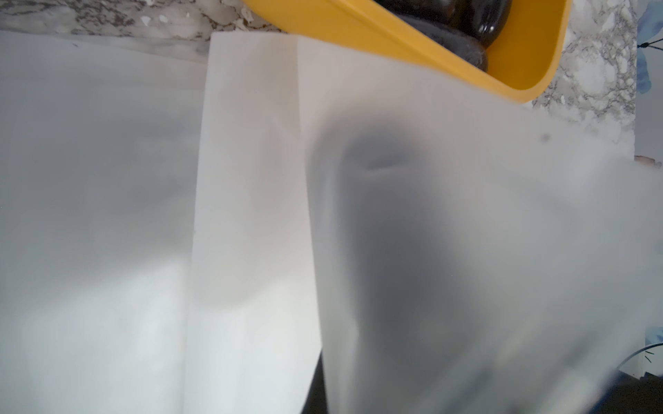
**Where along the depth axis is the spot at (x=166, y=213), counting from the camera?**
Looks like 145mm.

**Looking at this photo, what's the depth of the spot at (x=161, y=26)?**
I'd say 137mm.

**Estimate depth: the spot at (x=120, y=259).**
Somewhere near 137mm.

